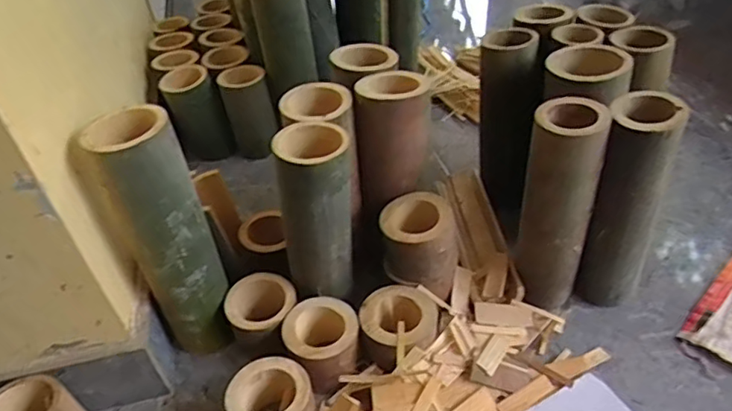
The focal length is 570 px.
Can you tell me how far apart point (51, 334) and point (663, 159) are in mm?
706

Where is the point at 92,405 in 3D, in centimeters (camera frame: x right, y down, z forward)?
(-33.9, 24.8, 70.1)

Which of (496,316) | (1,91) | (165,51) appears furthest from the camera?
(165,51)

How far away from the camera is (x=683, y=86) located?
1.265 metres

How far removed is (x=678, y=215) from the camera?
0.895 metres

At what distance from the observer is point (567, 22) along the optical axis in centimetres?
81.6

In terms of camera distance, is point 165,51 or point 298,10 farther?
point 165,51

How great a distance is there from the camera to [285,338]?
679 millimetres

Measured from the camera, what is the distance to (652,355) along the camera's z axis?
0.711 m

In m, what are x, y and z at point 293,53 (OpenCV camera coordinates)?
(-0.128, -0.268, 1.001)

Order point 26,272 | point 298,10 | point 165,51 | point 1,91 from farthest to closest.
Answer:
point 165,51 > point 298,10 > point 26,272 > point 1,91

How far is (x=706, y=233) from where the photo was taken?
0.859m

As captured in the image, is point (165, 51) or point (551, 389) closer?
point (551, 389)

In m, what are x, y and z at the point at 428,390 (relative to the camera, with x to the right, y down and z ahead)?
(0.074, 0.218, 0.665)

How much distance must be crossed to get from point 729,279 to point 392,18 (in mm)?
731

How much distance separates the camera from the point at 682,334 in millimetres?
727

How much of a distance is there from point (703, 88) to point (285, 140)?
1031mm

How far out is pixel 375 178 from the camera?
0.749 m

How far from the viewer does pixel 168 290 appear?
0.686m

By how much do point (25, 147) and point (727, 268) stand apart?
0.869m

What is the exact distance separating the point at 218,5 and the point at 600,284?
1022 millimetres

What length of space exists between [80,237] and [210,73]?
0.546 m
